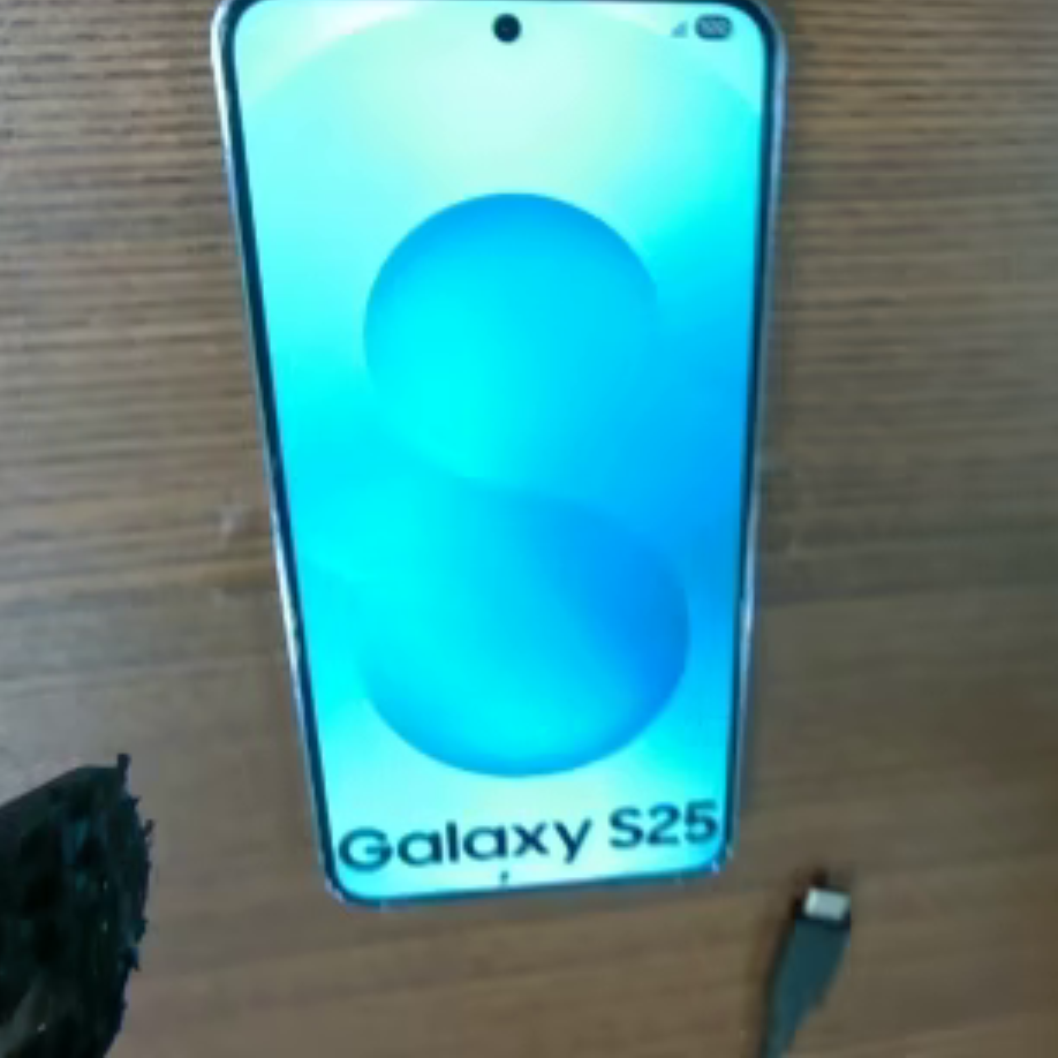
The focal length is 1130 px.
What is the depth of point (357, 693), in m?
0.173
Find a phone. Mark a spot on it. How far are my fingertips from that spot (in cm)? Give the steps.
Where the fingertips would meet: pixel (676, 836), depth ≈ 9.5 cm
Phone: pixel (503, 140), depth ≈ 14.5 cm
Ahead = object depth - fingertip depth = 14.5 - 9.5 = 5.0 cm
Right of the fingertips ≈ -2.3 cm
Down from the fingertips ≈ -7.2 cm
Total distance = sqrt(ahead^2 + right^2 + down^2) = sqrt(5.0^2 + (-2.3)^2 + (-7.2)^2) = 9.1 cm
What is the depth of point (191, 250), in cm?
15.2
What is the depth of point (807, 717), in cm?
20.2
